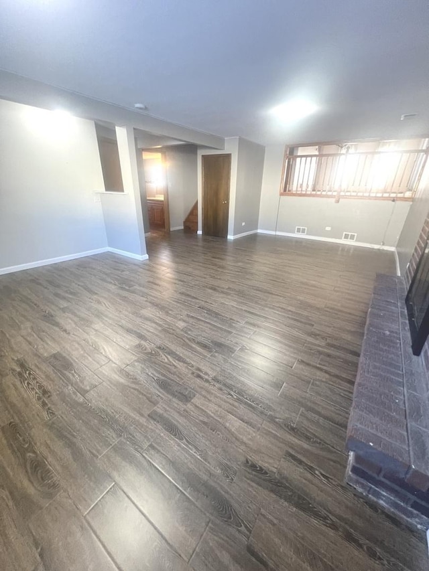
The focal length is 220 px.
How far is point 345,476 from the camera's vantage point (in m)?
1.14

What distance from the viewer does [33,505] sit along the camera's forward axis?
3.35 ft

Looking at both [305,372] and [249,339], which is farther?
[249,339]

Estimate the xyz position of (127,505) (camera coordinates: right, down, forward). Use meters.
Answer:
(-0.40, 1.01, 1.03)

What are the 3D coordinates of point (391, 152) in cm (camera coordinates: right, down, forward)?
(394, -297, 499)

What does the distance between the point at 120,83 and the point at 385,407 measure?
375cm

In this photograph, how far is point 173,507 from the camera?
102 centimetres

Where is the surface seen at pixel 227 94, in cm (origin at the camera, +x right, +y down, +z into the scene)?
(16, -234, 273)

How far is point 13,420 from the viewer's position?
1.39m

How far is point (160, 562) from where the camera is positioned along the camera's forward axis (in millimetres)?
871

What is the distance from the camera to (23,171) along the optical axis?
3357 millimetres

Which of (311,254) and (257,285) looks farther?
(311,254)

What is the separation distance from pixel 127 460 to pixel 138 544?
1.14ft

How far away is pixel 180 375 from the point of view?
5.74 ft

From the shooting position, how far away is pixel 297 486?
111 cm

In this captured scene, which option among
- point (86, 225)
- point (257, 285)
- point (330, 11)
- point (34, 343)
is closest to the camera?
point (330, 11)

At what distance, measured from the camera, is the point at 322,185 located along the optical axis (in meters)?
5.93

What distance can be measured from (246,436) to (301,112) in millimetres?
4113

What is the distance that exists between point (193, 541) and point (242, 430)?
54 cm

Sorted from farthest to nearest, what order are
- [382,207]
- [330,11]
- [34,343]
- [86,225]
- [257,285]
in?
[382,207]
[86,225]
[257,285]
[34,343]
[330,11]

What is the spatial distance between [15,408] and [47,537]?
846mm

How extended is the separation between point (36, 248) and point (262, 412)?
169 inches

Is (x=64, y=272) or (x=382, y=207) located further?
(x=382, y=207)
